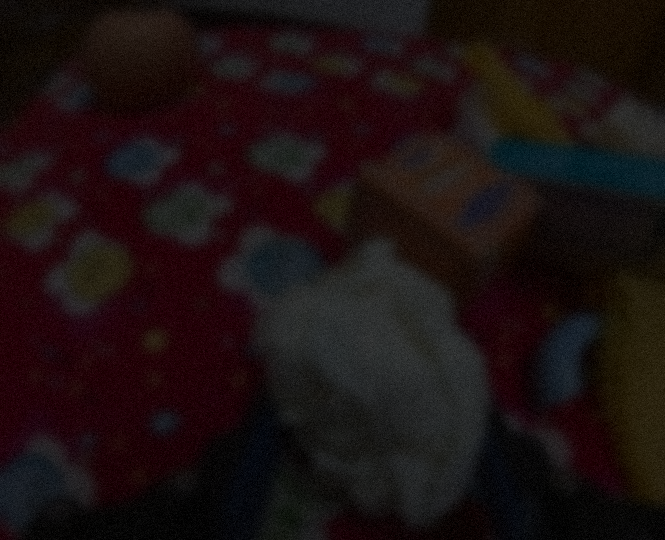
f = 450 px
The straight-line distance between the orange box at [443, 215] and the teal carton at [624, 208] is 6.2cm.
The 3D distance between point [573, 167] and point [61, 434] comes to 18.7cm.
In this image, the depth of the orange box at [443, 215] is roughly 12.4cm.
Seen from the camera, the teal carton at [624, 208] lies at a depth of 12.1cm.
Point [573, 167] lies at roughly 13.0cm from the camera.
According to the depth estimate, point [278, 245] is 17.2cm from the camera.
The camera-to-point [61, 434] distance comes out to 11.3cm.
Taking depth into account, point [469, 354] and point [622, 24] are 190.1cm apart.
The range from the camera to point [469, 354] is 9.0cm.
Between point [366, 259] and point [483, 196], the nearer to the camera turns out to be point [366, 259].
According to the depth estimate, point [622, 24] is 128.2cm from the camera.
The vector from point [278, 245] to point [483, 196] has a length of 7.9cm.
